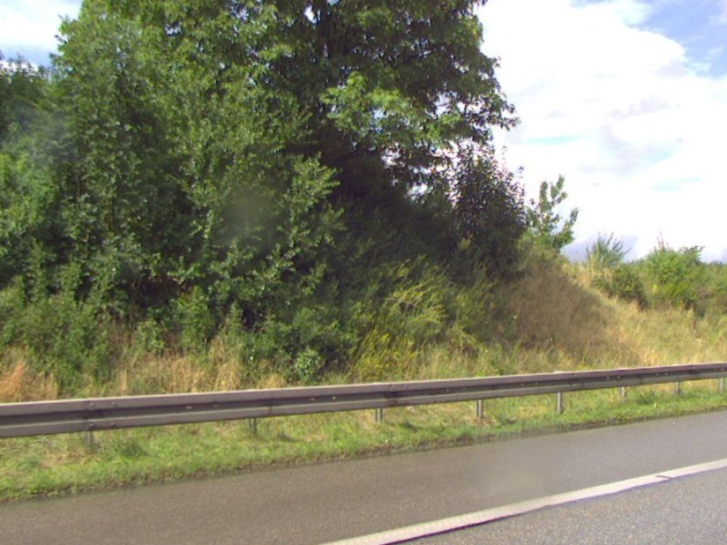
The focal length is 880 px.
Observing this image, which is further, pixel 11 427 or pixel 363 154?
pixel 363 154

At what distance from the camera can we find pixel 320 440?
992cm

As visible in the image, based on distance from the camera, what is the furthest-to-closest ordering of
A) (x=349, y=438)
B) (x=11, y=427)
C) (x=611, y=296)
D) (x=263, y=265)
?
(x=611, y=296) → (x=263, y=265) → (x=349, y=438) → (x=11, y=427)

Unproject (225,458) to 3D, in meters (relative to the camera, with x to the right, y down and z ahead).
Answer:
(-1.43, 1.85, 8.92)

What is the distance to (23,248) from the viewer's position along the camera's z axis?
12392mm

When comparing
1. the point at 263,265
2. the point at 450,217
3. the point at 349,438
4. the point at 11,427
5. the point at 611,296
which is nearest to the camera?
the point at 11,427

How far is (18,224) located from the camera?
12306 millimetres

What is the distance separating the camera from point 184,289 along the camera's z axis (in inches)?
584

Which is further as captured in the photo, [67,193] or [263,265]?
[263,265]

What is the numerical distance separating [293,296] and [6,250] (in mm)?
4586

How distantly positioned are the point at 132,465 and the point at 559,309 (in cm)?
1701

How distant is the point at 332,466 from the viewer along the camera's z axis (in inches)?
361

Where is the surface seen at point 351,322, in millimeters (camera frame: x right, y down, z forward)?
(-210, 862, 15521)

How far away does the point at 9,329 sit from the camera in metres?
11.6

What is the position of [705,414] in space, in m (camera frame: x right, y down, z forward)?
(5.66, 2.26, 14.57)

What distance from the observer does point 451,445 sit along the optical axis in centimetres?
1115

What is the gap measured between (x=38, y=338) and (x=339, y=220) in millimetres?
6801

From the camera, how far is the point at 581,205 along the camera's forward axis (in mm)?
32912

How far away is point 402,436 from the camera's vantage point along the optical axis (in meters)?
10.8

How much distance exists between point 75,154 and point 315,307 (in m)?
4.35

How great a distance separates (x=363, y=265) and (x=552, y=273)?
10928mm

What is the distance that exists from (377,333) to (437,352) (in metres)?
1.52

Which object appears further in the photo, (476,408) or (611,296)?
(611,296)
